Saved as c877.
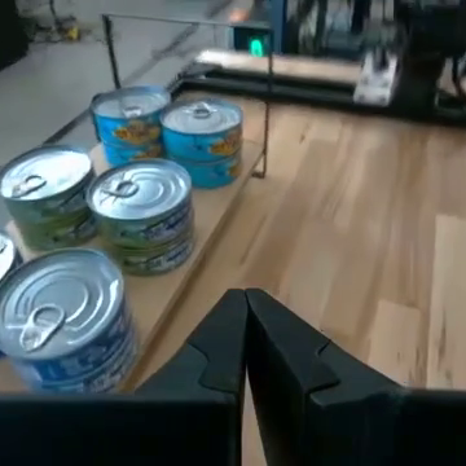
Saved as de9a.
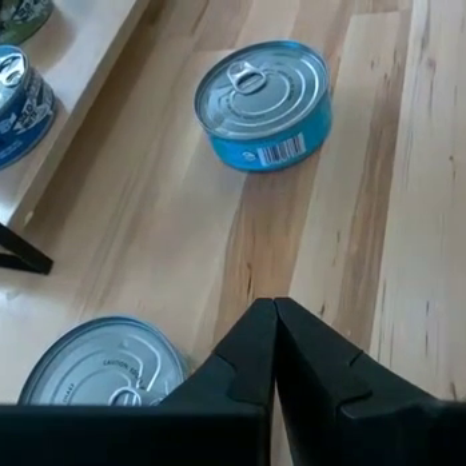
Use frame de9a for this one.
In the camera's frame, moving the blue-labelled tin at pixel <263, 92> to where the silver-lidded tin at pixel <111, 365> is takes 3.0 in to the left, 5.9 in down and 2.4 in back.
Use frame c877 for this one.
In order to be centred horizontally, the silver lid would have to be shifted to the right.
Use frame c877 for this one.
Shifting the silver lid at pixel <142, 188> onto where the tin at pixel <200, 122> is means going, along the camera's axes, 1.8 in to the right, 2.9 in up and 2.9 in forward.
